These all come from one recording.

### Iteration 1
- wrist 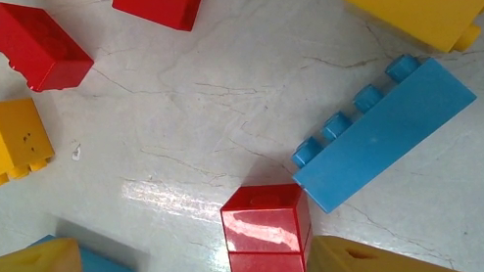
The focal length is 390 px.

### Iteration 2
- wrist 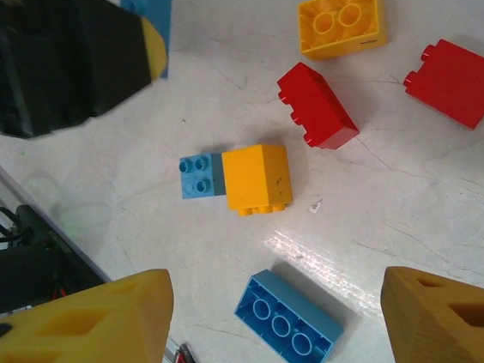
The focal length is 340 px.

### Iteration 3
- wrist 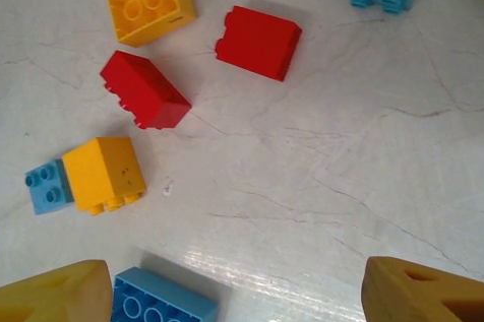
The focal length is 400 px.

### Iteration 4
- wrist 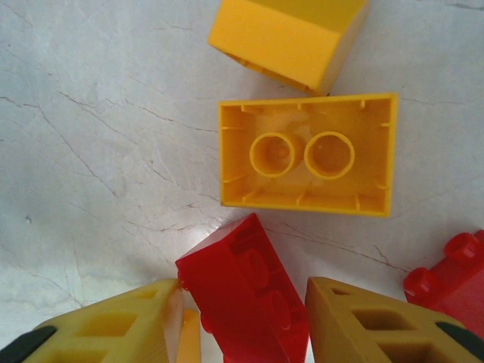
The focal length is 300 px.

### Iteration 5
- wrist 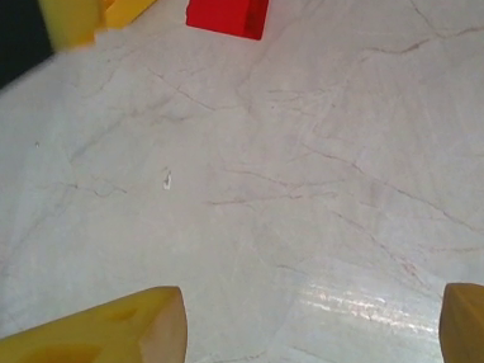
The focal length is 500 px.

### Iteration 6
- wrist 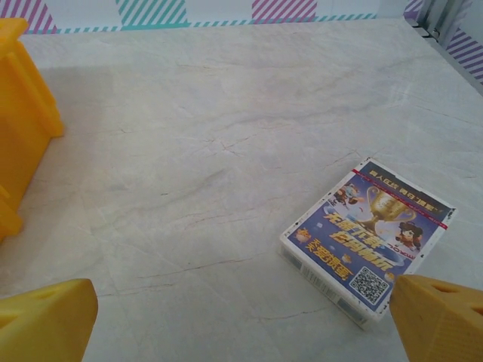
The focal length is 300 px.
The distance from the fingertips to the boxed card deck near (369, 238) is 9.6 centimeters.
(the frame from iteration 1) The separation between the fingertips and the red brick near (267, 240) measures 7.2 centimeters.
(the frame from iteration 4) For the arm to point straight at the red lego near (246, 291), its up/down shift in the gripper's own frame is 0.7 centimeters up.
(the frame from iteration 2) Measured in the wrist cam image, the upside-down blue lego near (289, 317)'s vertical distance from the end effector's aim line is 10.6 centimeters down.
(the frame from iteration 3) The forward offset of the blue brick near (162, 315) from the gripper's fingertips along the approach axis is 9.3 centimeters.
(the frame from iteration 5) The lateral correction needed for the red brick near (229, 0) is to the left.
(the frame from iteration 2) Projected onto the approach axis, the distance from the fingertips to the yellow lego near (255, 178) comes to 11.5 centimeters.
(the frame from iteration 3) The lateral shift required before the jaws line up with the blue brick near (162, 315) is 4.0 centimeters left.
